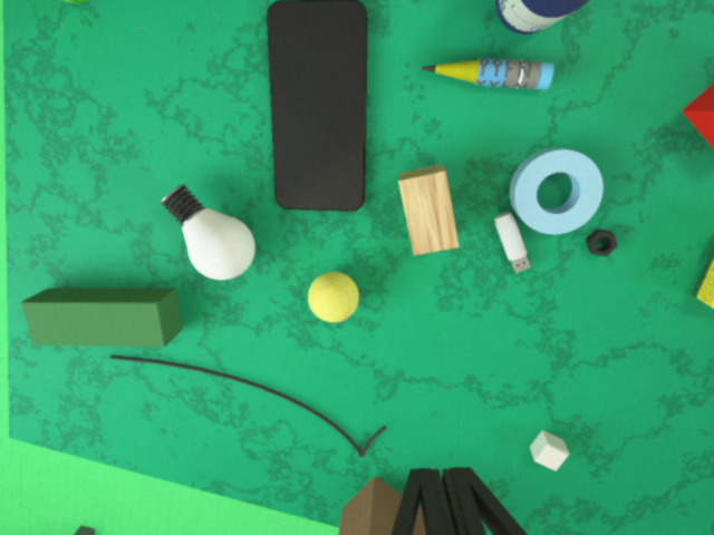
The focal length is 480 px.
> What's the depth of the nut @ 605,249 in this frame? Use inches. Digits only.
15.1
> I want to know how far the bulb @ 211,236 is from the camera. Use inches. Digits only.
14.5
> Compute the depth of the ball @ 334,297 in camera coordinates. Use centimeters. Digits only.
38.2
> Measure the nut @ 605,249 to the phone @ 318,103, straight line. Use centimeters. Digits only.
25.6
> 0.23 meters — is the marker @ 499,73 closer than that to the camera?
no
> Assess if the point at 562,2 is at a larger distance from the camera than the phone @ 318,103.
no
